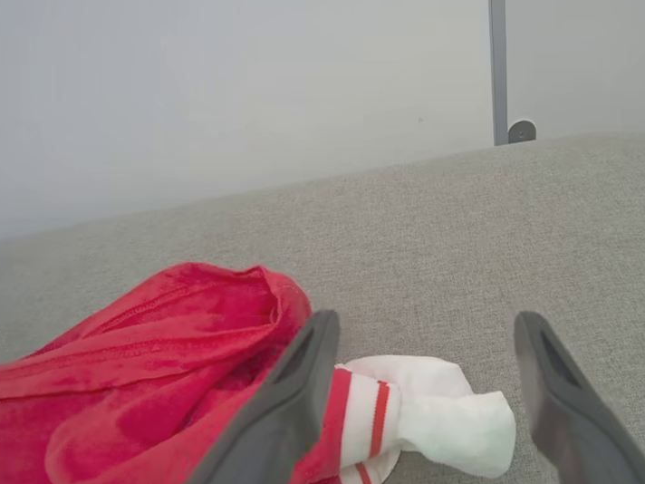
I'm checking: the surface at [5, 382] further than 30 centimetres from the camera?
no
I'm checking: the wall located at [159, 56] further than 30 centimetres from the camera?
yes
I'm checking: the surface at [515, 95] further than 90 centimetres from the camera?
no
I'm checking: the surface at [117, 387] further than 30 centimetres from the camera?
no
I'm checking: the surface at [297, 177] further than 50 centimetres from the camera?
yes
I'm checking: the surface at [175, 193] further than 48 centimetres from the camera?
yes
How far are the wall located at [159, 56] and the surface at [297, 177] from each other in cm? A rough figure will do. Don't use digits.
twenty-two centimetres
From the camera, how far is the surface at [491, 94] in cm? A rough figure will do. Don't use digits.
fifty-six centimetres
